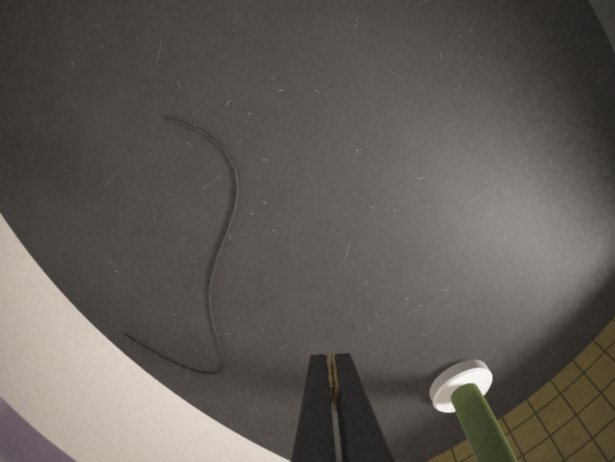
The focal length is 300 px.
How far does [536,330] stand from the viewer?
12.75 inches

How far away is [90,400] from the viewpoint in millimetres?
1745

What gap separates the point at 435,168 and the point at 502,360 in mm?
300

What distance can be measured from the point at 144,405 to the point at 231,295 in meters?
2.126

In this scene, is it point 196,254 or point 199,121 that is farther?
point 196,254

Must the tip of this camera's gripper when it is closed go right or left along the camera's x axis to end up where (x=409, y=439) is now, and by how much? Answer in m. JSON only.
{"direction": "right", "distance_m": 0.158}

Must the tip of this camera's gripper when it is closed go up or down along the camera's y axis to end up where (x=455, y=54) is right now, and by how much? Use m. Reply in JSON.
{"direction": "up", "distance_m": 0.213}

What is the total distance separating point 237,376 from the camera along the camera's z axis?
336 mm

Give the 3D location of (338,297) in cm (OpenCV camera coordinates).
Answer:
(3.1, 6.6, 29.7)

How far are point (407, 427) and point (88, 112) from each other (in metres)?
0.581

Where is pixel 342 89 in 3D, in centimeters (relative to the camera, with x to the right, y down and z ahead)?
(2.9, -11.8, 23.2)

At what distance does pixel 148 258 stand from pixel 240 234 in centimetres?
10.7

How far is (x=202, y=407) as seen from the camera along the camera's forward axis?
14.22 inches

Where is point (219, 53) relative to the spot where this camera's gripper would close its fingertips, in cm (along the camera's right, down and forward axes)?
(-8.4, -20.5, 10.8)

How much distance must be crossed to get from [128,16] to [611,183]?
1.940ft

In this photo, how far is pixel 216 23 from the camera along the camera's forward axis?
21.1cm

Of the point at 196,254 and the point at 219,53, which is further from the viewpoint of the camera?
the point at 196,254

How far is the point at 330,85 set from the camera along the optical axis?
23.1cm

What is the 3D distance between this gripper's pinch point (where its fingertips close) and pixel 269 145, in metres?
0.190

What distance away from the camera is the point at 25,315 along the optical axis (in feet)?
4.841

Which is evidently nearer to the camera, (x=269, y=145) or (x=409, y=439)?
(x=269, y=145)

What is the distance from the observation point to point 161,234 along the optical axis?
275 mm

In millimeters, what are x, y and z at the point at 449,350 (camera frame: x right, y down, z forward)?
(176, 147, 326)

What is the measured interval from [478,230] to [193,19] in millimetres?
337

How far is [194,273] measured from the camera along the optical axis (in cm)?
28.8

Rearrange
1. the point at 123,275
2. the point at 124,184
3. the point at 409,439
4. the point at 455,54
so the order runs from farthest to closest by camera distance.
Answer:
the point at 409,439 > the point at 123,275 > the point at 124,184 > the point at 455,54

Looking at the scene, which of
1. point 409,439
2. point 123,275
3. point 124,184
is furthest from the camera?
point 409,439
